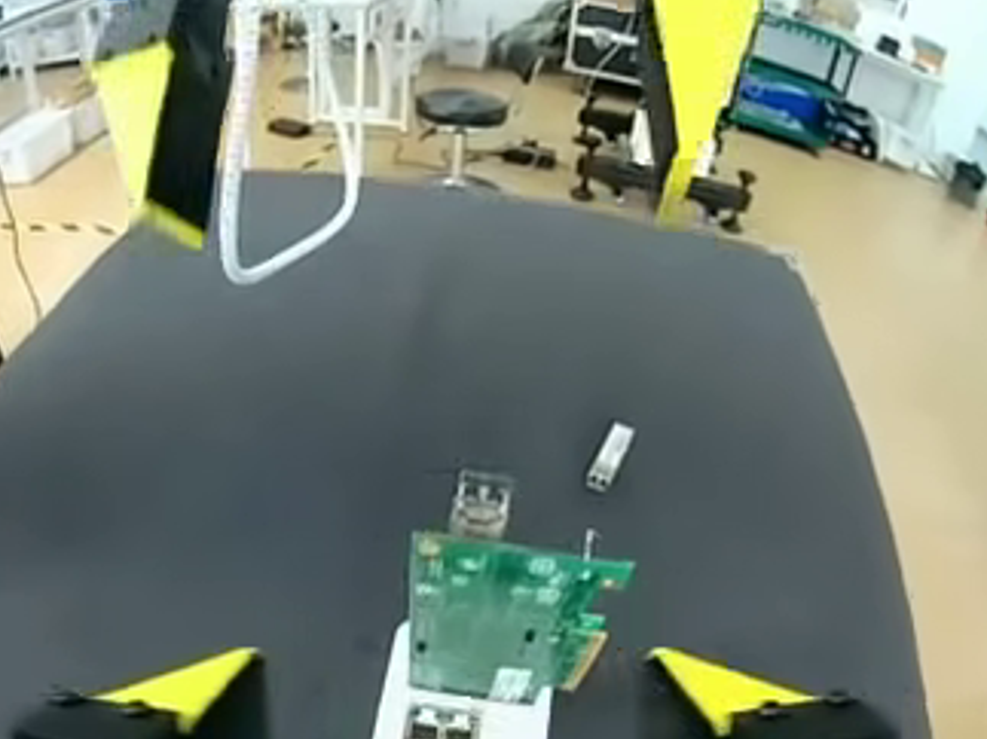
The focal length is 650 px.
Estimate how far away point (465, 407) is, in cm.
43.0
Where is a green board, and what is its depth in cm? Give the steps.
Location: (502, 621)
Edges: (410, 608), (603, 638)
Size in the image = √((603 - 410)² + (638 - 608)²) = 195 px
True size ≈ 6.7 cm
Depth = focal length × true size / size in the image = 650 × 6.7 / 195 = 22.3 cm
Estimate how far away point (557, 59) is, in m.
3.331
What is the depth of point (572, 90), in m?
3.335
